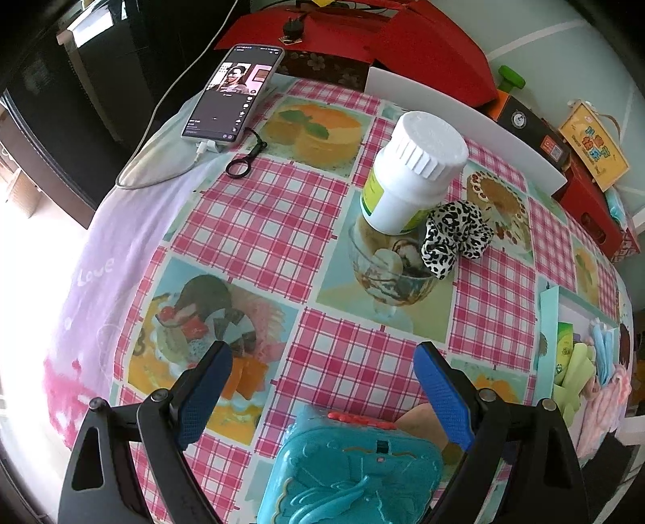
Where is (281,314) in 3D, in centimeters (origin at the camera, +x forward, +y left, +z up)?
(18.0, 2.9, -2.7)

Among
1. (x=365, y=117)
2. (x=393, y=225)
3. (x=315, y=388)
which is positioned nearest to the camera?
(x=315, y=388)

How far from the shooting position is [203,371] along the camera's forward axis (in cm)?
8.5

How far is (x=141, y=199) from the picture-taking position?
0.635 feet

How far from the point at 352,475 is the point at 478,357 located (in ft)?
0.53

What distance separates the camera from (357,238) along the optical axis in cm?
20.5

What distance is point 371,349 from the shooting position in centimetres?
17.6

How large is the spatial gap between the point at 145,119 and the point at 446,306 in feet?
2.16

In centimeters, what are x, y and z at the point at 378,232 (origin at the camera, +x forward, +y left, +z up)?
(21.1, -5.0, 3.9)

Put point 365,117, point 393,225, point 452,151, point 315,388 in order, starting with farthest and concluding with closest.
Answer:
point 365,117, point 393,225, point 315,388, point 452,151

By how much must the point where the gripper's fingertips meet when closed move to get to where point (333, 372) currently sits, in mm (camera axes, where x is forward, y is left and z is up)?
(39, -9, -34)

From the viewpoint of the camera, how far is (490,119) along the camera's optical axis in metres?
0.26

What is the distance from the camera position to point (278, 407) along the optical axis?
0.16 meters

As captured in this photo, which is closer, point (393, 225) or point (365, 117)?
point (393, 225)

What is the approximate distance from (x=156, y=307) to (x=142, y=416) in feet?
0.43

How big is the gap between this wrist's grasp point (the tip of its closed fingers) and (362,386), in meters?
0.07

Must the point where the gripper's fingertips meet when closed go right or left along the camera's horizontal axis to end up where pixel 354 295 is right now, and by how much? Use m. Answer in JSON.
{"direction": "right", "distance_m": 0.025}

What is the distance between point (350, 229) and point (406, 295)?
7.3 cm

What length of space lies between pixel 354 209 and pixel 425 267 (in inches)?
3.19

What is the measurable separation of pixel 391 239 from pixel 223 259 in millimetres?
143

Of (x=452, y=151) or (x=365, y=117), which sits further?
(x=365, y=117)

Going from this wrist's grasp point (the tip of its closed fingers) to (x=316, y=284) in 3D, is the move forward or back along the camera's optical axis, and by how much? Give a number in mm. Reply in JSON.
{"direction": "forward", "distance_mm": 59}

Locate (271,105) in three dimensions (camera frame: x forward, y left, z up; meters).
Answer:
(0.248, 0.061, 0.212)

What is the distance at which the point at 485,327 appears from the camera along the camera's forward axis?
7.43 inches

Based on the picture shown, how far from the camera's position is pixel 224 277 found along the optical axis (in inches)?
7.10

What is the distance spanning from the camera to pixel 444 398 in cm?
8.0

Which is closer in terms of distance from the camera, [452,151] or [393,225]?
[452,151]
